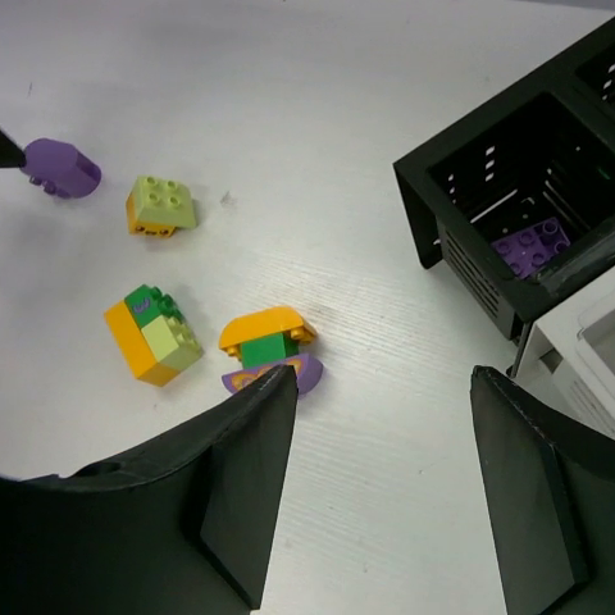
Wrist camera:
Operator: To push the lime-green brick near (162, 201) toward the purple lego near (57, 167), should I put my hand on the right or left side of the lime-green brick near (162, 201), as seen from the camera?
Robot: right
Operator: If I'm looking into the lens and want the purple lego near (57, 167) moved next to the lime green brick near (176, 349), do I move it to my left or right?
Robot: left
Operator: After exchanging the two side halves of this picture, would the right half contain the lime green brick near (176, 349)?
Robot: yes
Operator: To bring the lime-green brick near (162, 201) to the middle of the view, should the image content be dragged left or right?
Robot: right
